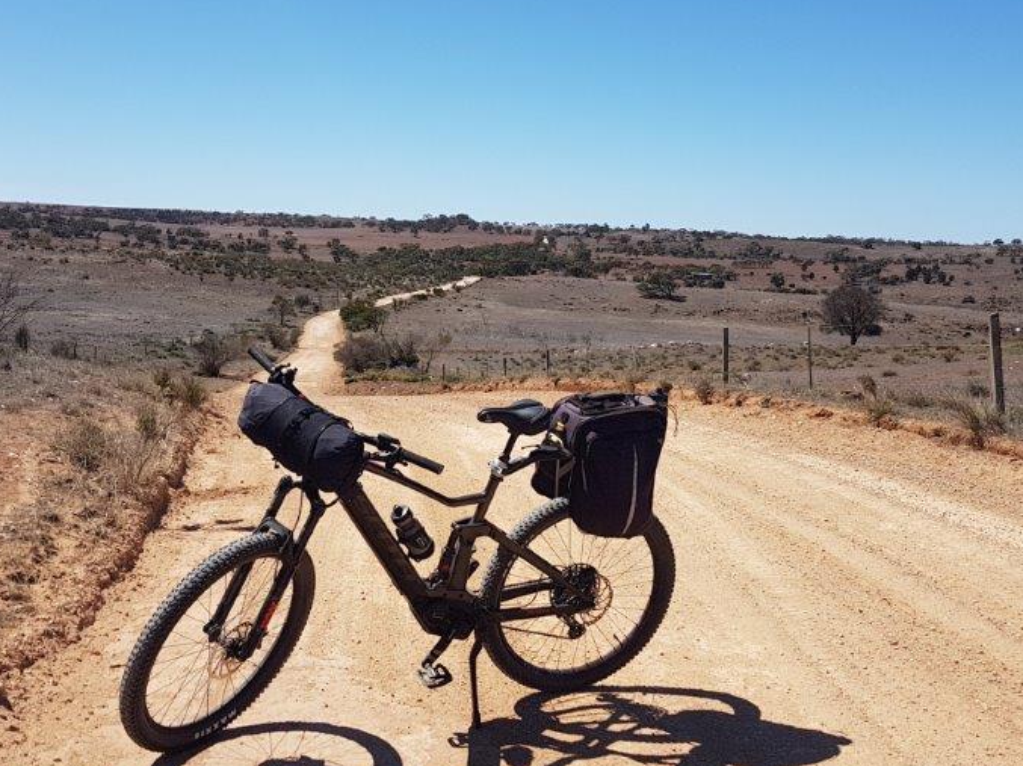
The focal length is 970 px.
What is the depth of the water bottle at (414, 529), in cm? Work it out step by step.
Opposite edges: (393, 506), (427, 559)
Physical size: about 27.3 cm
Size in the image = sqrt((427 - 393)^2 + (559 - 506)^2) = 63 px
Distance = focal length * physical size / size in the image = 970 * 27.3 / 63 = 420.3 cm
